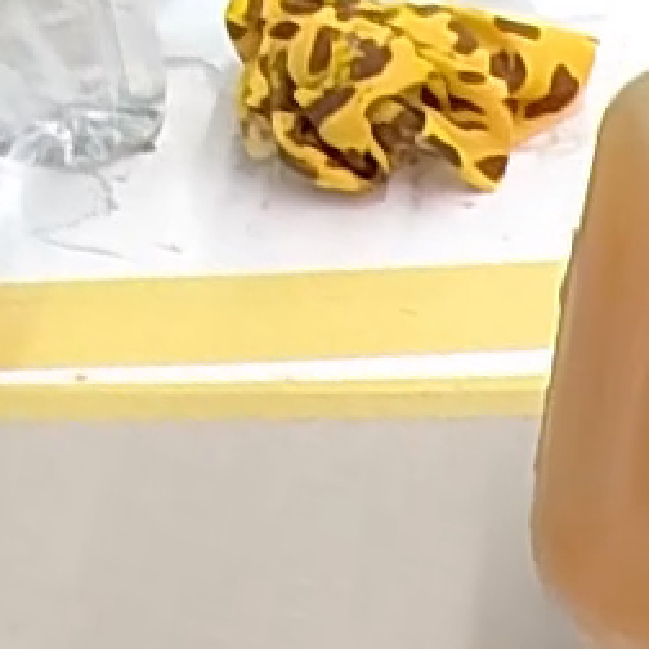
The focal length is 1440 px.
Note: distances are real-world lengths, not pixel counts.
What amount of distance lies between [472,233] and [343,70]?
0.210 feet

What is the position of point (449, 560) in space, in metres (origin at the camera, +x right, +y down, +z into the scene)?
(0.028, 0.053, 0.329)

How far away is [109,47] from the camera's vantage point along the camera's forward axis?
0.458 meters

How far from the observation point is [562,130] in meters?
0.468

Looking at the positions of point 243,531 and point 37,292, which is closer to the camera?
point 243,531

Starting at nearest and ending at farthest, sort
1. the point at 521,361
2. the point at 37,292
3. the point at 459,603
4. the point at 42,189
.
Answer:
the point at 459,603 → the point at 521,361 → the point at 37,292 → the point at 42,189

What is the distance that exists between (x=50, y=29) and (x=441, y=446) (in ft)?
0.612

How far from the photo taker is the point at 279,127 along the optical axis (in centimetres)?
45.3

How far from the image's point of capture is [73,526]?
35.4cm

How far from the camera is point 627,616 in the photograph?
0.738 ft

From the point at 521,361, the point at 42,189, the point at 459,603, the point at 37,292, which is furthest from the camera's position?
the point at 42,189

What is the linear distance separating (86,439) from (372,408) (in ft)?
0.241

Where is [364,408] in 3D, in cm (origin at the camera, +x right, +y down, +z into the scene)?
(1.1, 2.2, 38.1)

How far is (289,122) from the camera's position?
1.479 ft

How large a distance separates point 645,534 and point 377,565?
115 millimetres

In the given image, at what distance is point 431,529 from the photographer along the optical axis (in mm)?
338

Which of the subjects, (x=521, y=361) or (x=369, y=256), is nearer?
(x=521, y=361)

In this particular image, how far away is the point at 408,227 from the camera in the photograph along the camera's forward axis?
17.31 inches

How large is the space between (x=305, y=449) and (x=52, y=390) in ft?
0.245

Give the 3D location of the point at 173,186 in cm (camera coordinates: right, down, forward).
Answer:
(-4.9, -4.5, 47.8)

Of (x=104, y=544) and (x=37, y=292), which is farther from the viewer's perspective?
(x=37, y=292)

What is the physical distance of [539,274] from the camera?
41.6cm

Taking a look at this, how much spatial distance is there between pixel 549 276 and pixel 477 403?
59 mm
